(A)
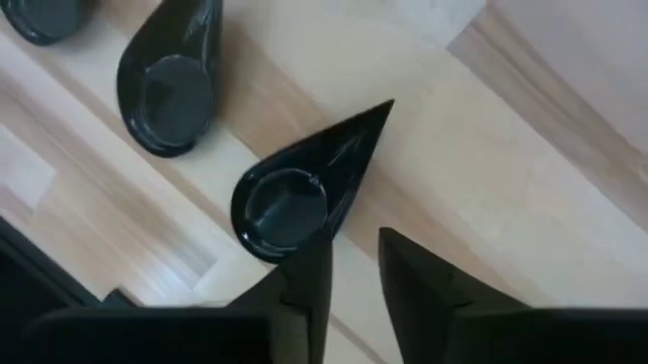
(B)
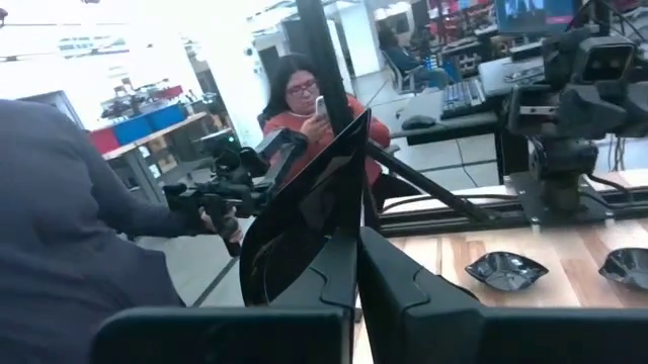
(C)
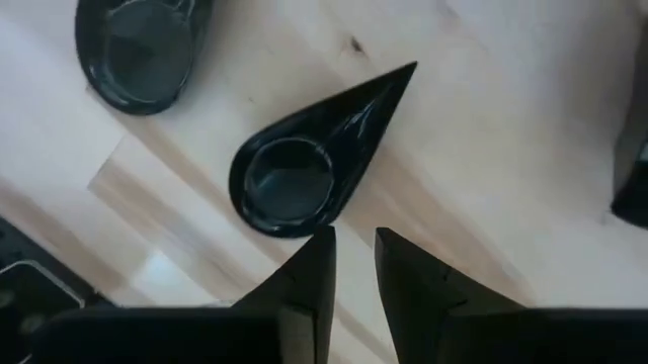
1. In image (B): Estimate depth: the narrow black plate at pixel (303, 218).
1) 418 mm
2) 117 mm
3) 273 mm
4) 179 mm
2
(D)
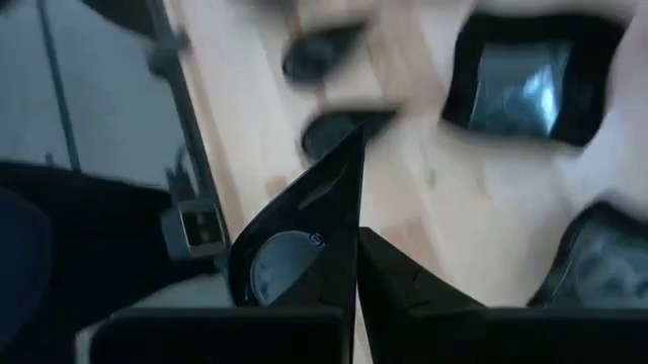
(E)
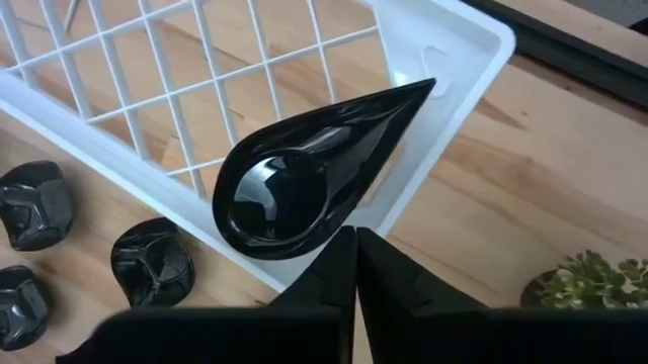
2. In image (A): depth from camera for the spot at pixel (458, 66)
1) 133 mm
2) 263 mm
1
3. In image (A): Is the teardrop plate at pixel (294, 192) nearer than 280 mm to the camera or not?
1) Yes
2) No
1
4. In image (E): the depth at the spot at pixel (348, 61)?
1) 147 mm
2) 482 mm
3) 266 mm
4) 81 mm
3
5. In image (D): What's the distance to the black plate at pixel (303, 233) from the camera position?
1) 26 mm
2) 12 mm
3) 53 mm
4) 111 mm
4
